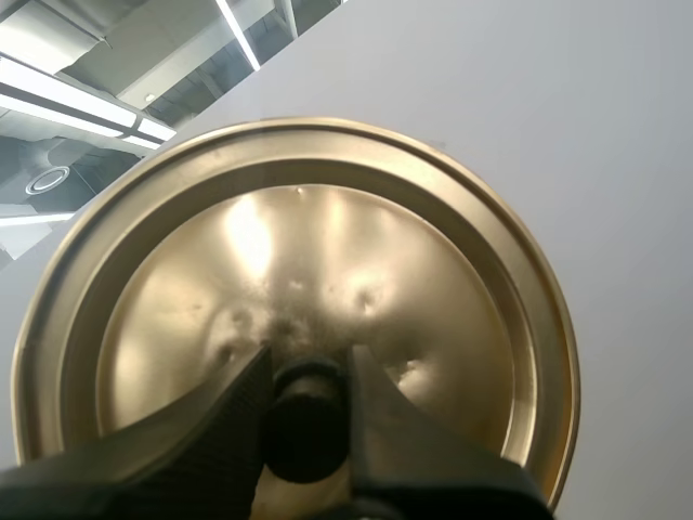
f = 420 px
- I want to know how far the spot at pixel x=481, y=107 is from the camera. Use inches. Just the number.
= 13.5
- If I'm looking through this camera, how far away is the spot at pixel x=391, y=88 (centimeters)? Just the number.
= 33.9
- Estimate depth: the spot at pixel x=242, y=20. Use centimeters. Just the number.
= 190.9
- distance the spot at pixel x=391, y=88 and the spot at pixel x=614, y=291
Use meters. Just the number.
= 0.254
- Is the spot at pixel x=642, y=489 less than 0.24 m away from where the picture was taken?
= Nope
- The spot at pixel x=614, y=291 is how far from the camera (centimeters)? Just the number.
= 35.6
